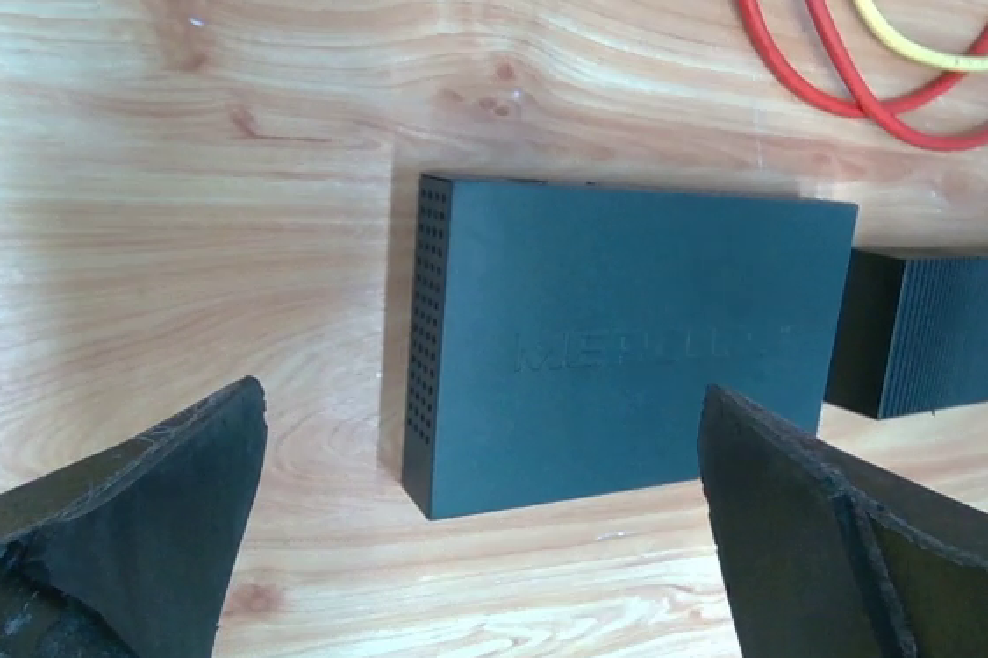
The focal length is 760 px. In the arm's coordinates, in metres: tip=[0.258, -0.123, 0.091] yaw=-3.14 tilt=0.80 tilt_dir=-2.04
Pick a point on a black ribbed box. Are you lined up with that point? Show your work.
Black ribbed box: pixel (960, 323)
Where the gripper would land, going straight down: (357, 317)
Offset right in the image ≈ 0.246 m
Offset up in the image ≈ -0.015 m
Image right, in the arm's axes = (cos(yaw), sin(yaw)) = (cos(-3.14), sin(-3.14)) = (-1.000, -0.002)
Image up, in the arm's axes = (-sin(yaw), cos(yaw)) = (0.002, -1.000)
Move = offset right × image right + offset up × image up = 0.246 × (-1.000, -0.002) + (-0.015) × (0.002, -1.000) = (-0.246, 0.015) m
Goal = tip + move = (0.258, -0.123) + (-0.246, 0.015) = (0.012, -0.108) m
Distance to move = √((-0.246)² + 0.015²) = 0.246 m
Lined up (within 0.02 m)? 0.246 ≥ 0.02, so no
